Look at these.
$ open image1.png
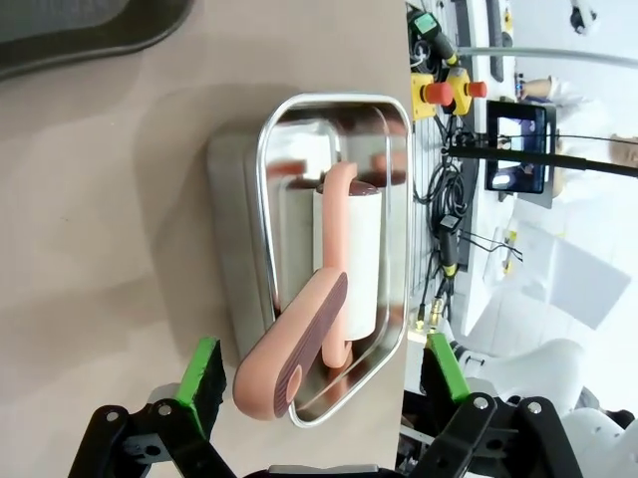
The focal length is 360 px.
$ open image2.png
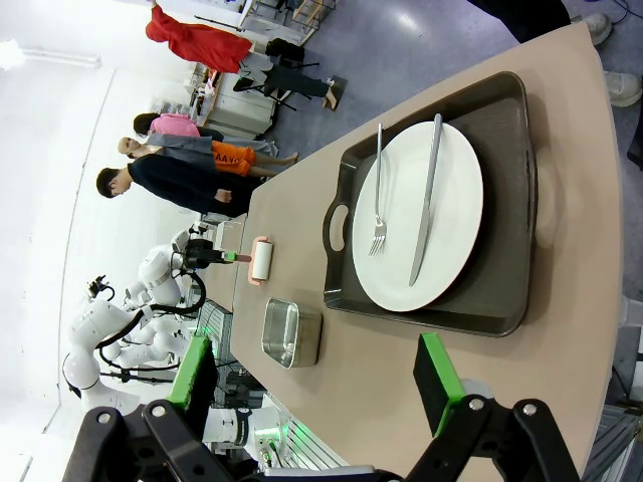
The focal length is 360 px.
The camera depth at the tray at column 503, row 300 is 13.4 inches.
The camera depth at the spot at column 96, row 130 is 155.8 inches.
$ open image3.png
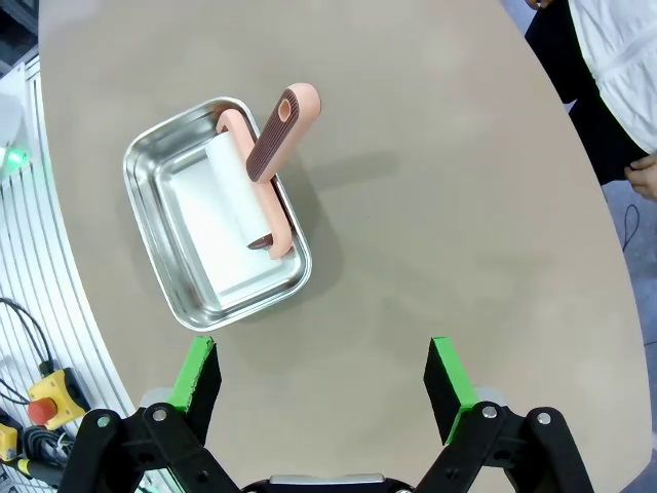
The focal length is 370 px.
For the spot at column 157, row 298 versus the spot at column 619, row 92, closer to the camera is the spot at column 157, row 298.
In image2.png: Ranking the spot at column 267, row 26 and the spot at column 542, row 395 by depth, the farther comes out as the spot at column 267, row 26.
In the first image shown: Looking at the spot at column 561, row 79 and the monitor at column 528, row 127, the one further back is the spot at column 561, row 79.
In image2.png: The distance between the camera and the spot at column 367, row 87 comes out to 95.0 inches.
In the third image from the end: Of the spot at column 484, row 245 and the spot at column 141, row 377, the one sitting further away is the spot at column 484, row 245.
